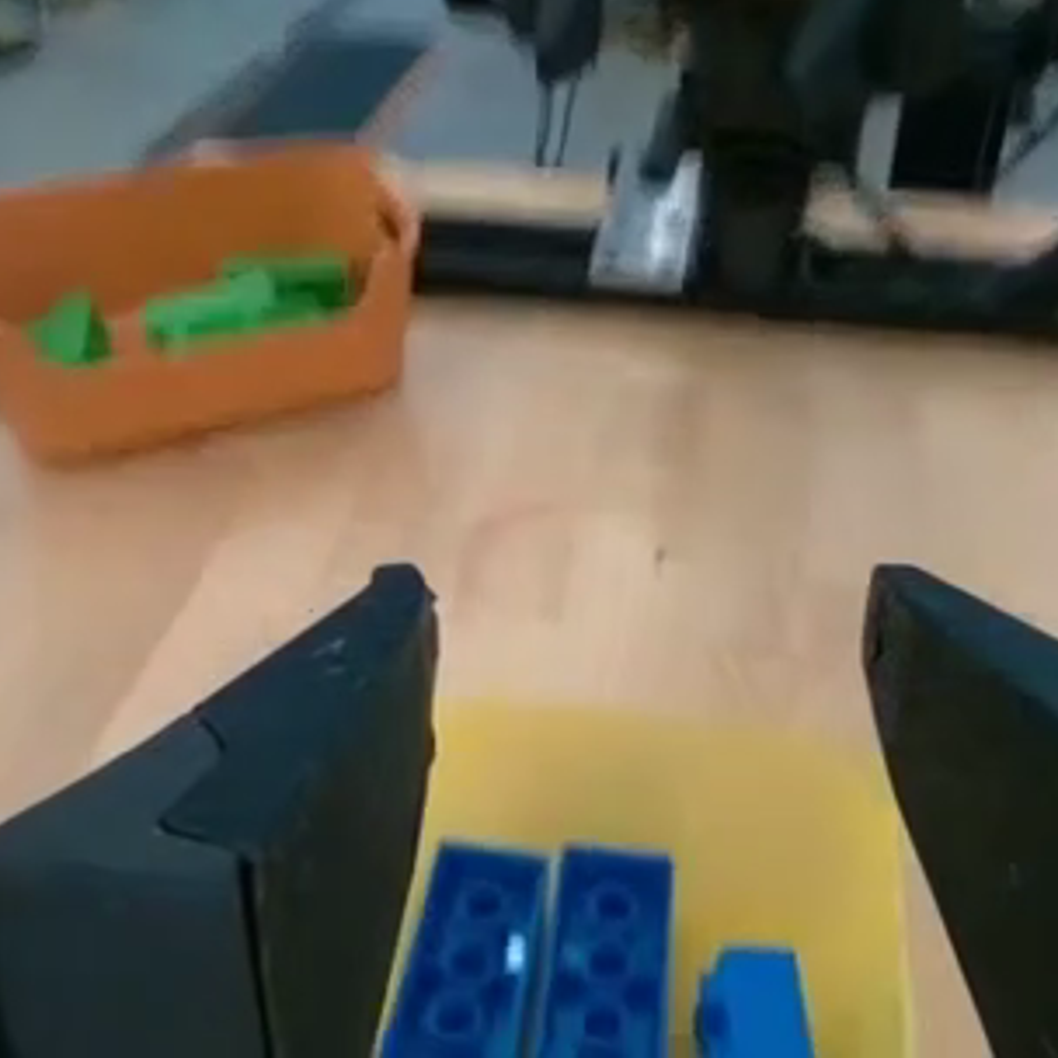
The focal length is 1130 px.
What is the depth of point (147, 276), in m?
0.570
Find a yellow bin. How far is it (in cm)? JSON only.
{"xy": [756, 802], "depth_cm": 30.4}
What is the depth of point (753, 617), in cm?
42.0
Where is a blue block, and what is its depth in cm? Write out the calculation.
Pixel: (610, 976)
Edge pixels: (550, 951), (665, 955)
Span in the image = √((665 − 550)² + (955 − 951)²) = 115 px
True span ≈ 3.0 cm
Depth = focal length × true span / span in the image = 1130 × 3.0 / 115 = 29.5 cm
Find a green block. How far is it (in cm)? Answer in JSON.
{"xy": [85, 328], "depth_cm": 52.3}
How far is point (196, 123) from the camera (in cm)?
326.6
